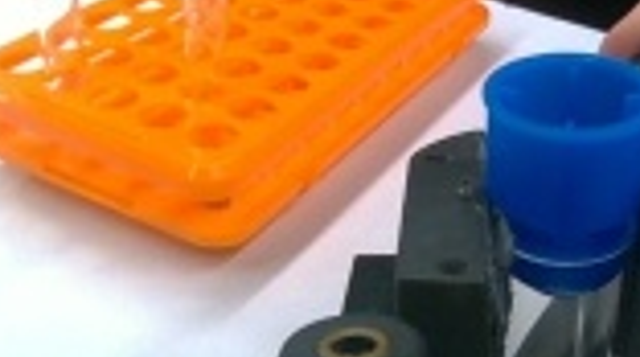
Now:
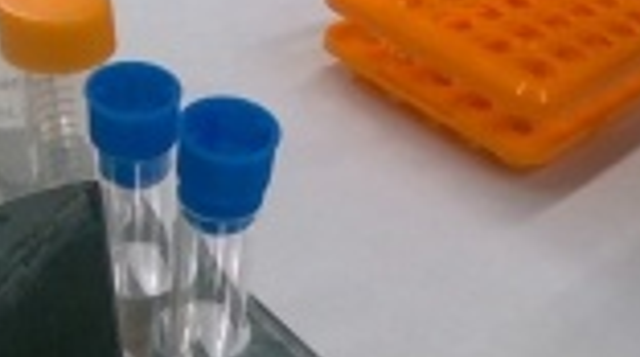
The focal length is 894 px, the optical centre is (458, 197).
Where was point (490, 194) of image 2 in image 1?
[192, 289]
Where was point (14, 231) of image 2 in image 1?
on the gripper
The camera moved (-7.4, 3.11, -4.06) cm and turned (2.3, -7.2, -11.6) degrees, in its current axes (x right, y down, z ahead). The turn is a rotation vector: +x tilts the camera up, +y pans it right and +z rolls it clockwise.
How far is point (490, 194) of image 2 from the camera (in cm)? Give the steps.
Match in image 1: (192, 289)
Lens distortion: small
Corrected for the turn = (192, 289) rotated by (-2.3, 7.2, 11.6) degrees = (293, 279)
Parallax in x = 293 − 490 = -197 px
Pixels from centre = 293 − 458 = -165 px
Depth = (focal length × move right − pixels from centre × move ahead) / parallax = (894 × (-7.4) − (-165) × (-4.06)) / (-197) = (-6615.6 − 669.9) / (-197) = -7285.5 / (-197) = 37.0 cm
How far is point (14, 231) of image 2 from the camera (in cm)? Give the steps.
Match in image 1: it moves with the camera, so can't triangulate
Estimated depth ≈ 7.8 cm
